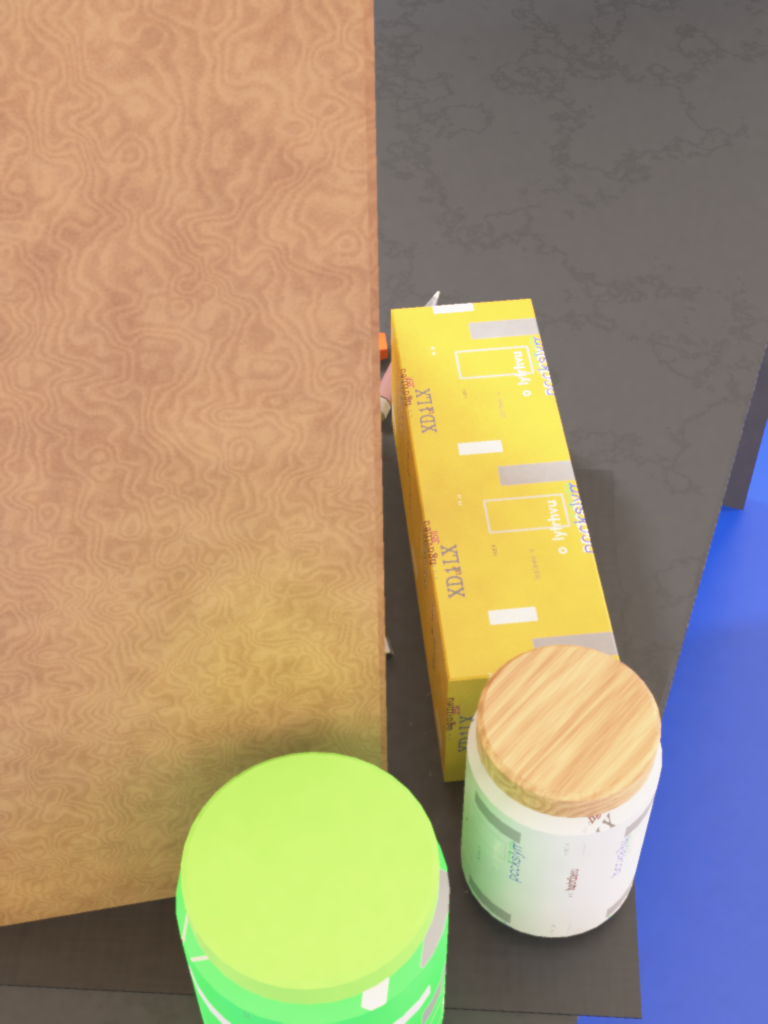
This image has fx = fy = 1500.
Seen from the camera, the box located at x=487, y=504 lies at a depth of 599 mm.
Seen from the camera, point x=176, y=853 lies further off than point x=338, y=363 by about 172 mm.
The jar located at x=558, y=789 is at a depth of 481 mm.
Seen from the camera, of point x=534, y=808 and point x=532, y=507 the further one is point x=532, y=507.
